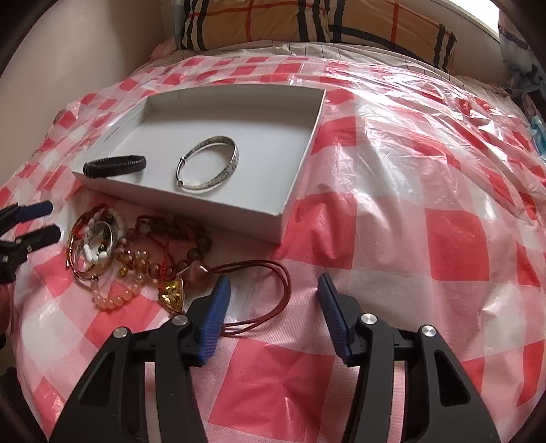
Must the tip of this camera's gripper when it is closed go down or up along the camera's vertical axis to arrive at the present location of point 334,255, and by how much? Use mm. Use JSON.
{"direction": "up", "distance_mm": 20}

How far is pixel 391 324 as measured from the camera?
0.09 metres

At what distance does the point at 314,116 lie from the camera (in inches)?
8.66

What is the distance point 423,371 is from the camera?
0.04 meters

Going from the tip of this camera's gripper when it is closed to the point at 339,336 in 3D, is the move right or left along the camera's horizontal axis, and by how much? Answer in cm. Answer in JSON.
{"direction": "right", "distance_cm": 2.5}

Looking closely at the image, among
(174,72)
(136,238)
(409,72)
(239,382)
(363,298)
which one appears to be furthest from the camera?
(174,72)

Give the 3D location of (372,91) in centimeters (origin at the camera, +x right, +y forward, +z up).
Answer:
(16.1, 26.3, 22.4)

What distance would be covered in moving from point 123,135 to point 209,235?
26.1cm

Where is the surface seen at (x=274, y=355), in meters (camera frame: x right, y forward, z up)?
(0.000, 0.101, -0.070)

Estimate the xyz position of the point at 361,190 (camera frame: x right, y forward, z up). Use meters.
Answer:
(0.064, 0.142, 0.028)

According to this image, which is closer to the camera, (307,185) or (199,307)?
(199,307)

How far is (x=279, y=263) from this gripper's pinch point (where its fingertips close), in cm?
1.5

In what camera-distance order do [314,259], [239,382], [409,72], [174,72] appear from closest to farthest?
[239,382], [314,259], [409,72], [174,72]

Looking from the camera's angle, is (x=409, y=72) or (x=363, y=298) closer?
(x=363, y=298)

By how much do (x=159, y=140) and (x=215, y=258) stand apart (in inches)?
7.66

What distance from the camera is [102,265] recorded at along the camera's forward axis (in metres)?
0.13

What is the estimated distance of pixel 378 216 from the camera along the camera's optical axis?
0.13 metres

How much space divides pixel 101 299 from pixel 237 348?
0.379 feet

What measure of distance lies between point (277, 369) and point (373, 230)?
102mm

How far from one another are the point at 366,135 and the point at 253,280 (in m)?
0.16

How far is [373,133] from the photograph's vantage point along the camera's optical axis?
0.545ft

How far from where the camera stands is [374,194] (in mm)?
136

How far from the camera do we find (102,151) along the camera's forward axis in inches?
8.49

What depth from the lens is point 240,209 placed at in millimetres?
117

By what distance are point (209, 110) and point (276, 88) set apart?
3.92 inches

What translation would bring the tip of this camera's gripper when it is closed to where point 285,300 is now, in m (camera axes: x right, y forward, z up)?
(0.006, -0.013, -0.005)

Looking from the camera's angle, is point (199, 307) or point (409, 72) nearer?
point (199, 307)
